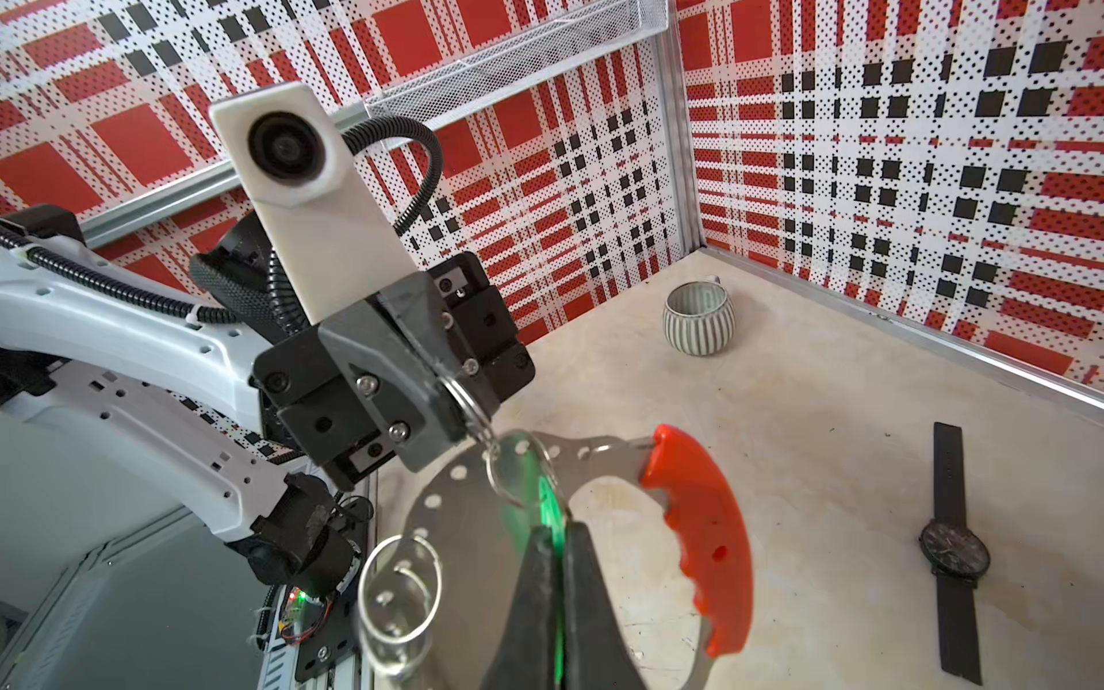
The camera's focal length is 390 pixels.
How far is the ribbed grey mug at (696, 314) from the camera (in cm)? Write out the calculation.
Physical size ≈ 10.8 cm
Edges: (687, 283), (709, 354)
Size in the image = √((709 − 687)² + (354 − 283)²) = 74 px
Distance = focal length × physical size / size in the image = 390 × 10.8 / 74 = 56.9 cm
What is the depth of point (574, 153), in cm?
70.5
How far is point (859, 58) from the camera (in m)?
0.44
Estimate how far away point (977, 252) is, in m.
0.44
